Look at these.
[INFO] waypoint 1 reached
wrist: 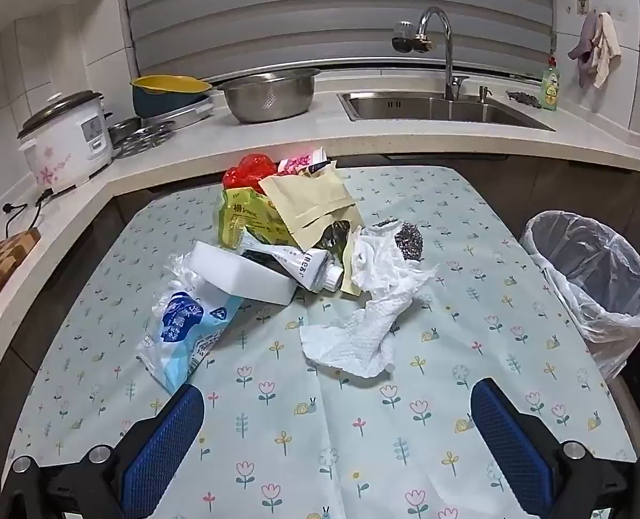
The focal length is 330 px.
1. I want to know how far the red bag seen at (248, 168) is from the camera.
I'd estimate 53.5 centimeters.
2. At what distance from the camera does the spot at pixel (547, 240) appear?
48.4 centimeters.
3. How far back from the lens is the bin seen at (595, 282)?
45.3 centimeters or so.
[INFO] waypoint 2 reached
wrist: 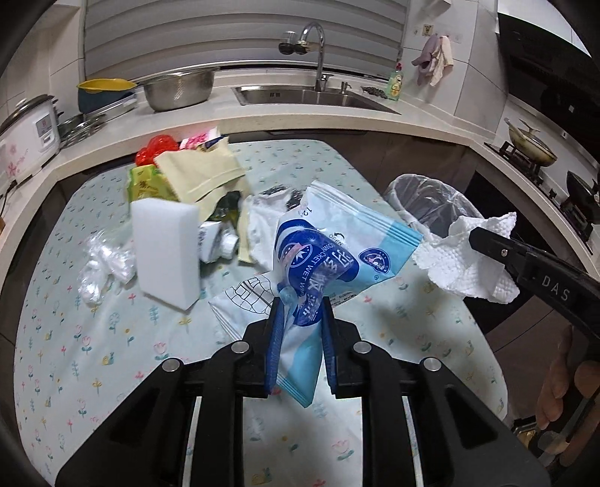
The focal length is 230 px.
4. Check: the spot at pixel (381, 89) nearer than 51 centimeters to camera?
nope
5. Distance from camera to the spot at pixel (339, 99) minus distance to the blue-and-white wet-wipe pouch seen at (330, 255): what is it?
That's about 81.3 centimeters.
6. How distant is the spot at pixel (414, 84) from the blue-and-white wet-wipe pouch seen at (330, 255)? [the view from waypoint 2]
Roughly 136.6 centimeters in a straight line.
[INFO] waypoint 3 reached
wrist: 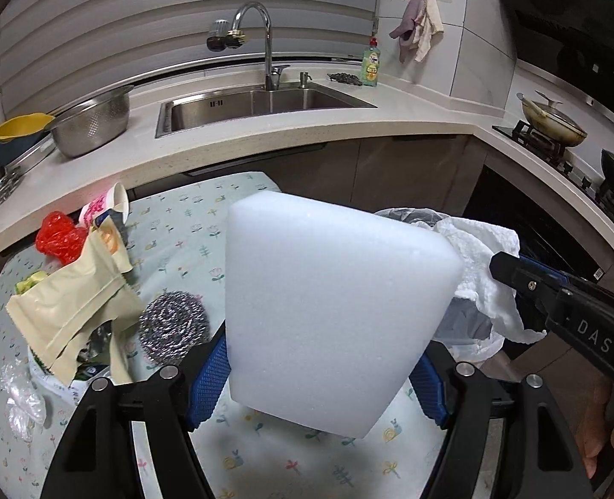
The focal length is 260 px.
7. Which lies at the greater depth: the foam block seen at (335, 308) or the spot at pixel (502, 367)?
The spot at pixel (502, 367) is farther.
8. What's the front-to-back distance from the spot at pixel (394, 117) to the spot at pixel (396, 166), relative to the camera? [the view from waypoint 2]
Looks like 11.8 centimeters.
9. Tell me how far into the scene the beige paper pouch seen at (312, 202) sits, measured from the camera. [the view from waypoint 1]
About 34.4 centimeters.
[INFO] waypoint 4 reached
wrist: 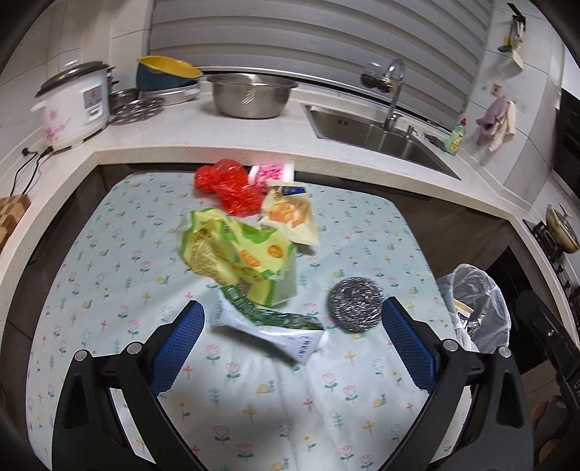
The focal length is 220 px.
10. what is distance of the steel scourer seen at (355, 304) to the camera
Approximately 25.6 centimeters.
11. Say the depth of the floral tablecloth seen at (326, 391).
That's 20.5 centimeters.
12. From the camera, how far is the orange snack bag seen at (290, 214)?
35.3 centimeters or so.
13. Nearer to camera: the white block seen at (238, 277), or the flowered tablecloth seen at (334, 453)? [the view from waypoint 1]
The flowered tablecloth is the nearer one.
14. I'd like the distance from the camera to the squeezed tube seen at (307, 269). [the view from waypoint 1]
Close to 33.2 centimeters.
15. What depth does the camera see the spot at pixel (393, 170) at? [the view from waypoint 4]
Approximately 49.4 centimeters.
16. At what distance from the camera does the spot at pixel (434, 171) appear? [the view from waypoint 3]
It's about 79.4 centimeters away.
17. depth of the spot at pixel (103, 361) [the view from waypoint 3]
The spot at pixel (103, 361) sits about 16.2 centimeters away.
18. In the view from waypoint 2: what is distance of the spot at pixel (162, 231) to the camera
About 17.9 centimeters.
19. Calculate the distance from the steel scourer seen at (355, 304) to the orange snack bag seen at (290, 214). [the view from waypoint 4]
Best guess: 17.3 centimeters.
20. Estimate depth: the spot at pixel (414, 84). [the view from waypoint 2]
Maybe 93.9 centimeters.
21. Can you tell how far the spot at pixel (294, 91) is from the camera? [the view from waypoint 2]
It's about 87.8 centimeters away.
